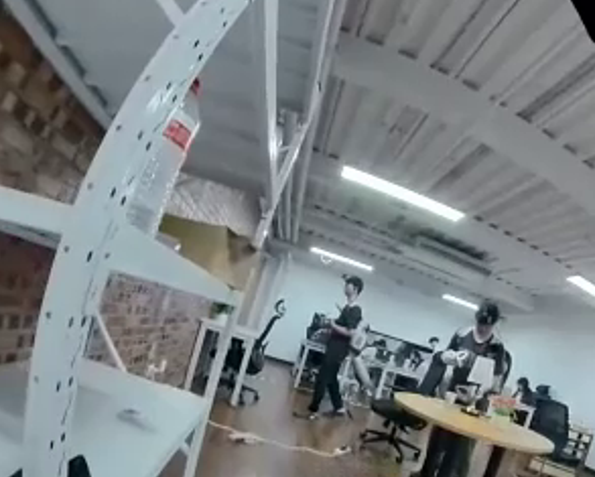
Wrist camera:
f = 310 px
### From where the camera stands, is pixel (x=417, y=459) or pixel (x=86, y=157) closer?
(A) pixel (x=86, y=157)
(B) pixel (x=417, y=459)
(A) pixel (x=86, y=157)

### What's the camera depth reading for pixel (x=575, y=459)?
(A) 1.0 m
(B) 1.7 m
(B) 1.7 m

### So how far away from us is pixel (x=419, y=413) in this picture?
(A) 0.6 m
(B) 1.2 m
(C) 2.6 m
(D) 0.3 m
(B) 1.2 m

### Pixel (x=468, y=59) is less than 3 m from camera, true?
(A) Yes
(B) No
(A) Yes

### Depth of pixel (x=569, y=396) from the viewer?
(A) 1.7 m
(B) 3.2 m
(C) 11.1 m
(D) 5.9 m
(B) 3.2 m

